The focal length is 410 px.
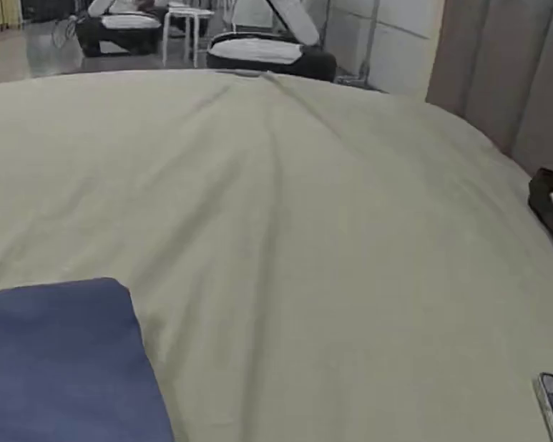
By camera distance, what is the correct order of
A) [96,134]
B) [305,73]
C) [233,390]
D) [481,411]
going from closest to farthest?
[233,390] → [481,411] → [96,134] → [305,73]

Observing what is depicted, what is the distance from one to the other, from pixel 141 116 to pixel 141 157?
0.15 m

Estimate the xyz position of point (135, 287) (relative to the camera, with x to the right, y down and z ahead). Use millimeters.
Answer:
(-86, 40, 237)

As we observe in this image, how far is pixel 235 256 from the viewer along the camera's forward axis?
28.5cm

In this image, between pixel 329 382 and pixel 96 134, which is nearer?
pixel 329 382

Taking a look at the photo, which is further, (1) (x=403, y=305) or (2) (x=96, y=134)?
(2) (x=96, y=134)

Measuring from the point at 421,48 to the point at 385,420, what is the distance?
2826 millimetres

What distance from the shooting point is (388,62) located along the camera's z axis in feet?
9.46

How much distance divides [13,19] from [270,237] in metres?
8.09

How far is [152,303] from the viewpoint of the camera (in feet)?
0.75

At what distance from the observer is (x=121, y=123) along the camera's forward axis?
0.50 meters

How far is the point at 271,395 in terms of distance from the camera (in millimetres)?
193

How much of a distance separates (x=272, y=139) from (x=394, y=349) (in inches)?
12.84

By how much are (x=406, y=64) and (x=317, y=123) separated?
2.47 meters

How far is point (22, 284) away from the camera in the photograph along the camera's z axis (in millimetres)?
221

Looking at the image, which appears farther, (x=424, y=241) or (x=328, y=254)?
(x=424, y=241)

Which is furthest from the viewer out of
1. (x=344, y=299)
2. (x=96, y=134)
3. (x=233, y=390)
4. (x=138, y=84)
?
(x=138, y=84)

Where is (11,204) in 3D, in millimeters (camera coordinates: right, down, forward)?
(-221, -27, 301)

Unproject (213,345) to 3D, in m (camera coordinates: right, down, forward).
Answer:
(-0.033, 0.067, 0.212)

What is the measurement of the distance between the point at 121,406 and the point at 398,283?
220mm

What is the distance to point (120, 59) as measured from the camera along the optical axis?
3.22 m

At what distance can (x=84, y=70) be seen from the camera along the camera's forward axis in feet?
9.51

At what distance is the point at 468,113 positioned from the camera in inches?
32.01
